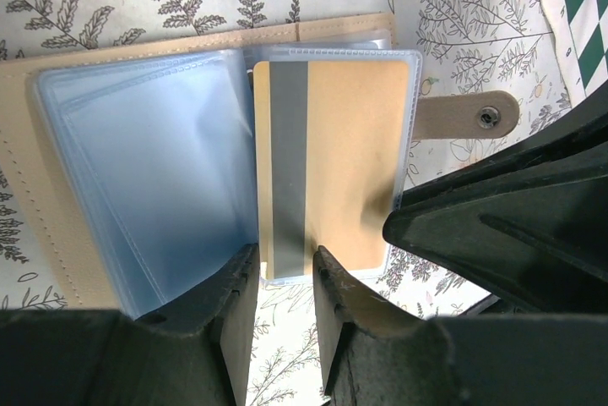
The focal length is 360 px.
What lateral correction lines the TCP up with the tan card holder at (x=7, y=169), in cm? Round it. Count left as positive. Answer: +8
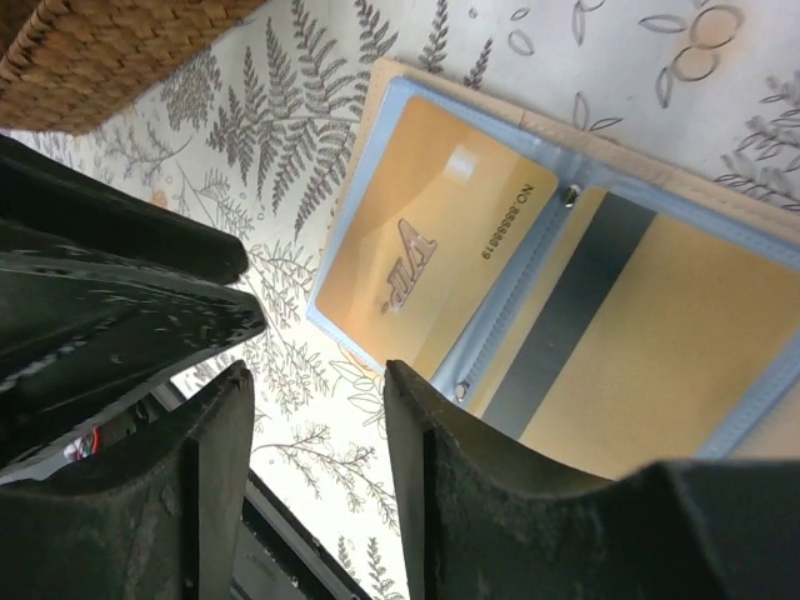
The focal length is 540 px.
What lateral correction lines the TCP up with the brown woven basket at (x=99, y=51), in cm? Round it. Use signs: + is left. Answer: +10
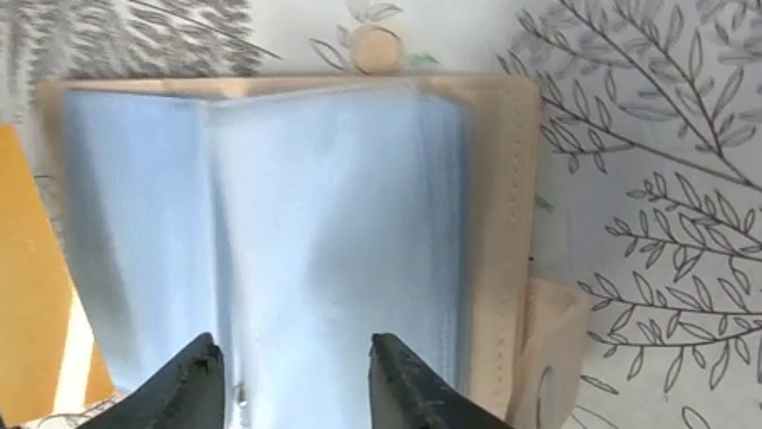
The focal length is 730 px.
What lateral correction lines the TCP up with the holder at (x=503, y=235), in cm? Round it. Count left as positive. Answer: -4
